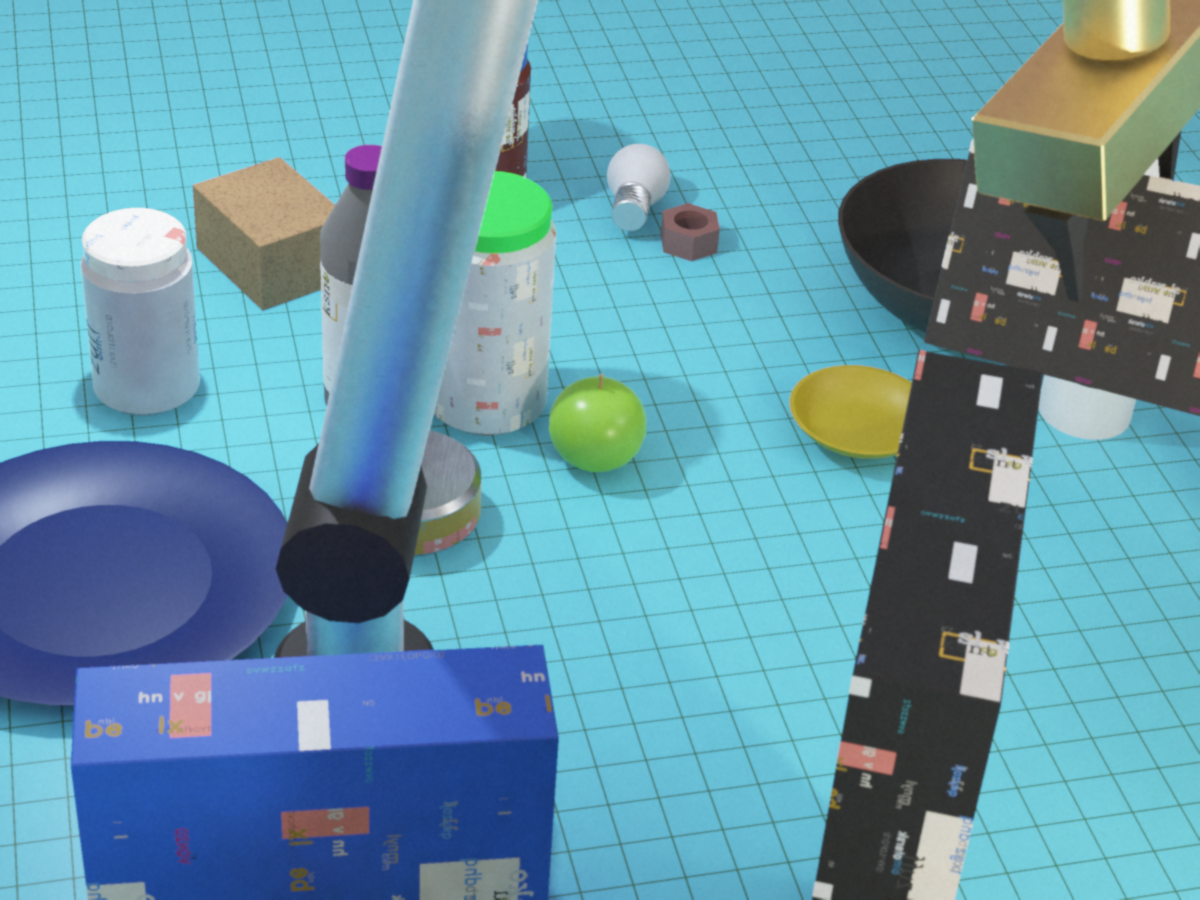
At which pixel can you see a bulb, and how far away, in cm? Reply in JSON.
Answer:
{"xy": [636, 184], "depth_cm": 158.1}

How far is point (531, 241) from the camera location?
1.323m

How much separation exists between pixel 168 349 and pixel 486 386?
0.641ft

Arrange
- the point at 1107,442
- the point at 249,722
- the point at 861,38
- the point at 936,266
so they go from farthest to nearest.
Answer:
the point at 861,38 → the point at 936,266 → the point at 1107,442 → the point at 249,722

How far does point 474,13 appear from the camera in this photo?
3.032ft

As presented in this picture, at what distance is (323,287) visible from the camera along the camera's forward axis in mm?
1362

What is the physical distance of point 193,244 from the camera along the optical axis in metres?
1.552

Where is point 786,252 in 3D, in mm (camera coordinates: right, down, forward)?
(132, -140, 1587)

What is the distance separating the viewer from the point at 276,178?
1527 mm

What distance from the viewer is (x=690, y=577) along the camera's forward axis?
131.4 centimetres

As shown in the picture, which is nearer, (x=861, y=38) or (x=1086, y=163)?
(x=1086, y=163)

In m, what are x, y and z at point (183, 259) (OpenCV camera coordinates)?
(-0.251, -0.115, 1.353)

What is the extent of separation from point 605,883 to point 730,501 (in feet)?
1.029

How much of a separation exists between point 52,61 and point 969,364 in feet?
3.384

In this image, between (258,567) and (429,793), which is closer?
(429,793)

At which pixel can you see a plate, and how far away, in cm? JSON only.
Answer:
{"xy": [129, 562], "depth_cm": 128.9}

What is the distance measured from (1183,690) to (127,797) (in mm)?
608

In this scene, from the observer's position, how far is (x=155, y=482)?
1.336 meters

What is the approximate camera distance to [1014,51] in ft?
6.035
